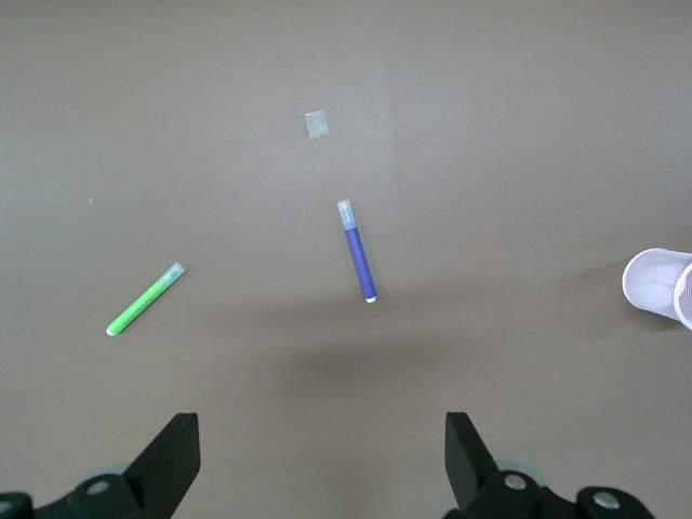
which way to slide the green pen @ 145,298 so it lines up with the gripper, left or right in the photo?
right
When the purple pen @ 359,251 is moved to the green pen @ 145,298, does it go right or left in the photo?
left
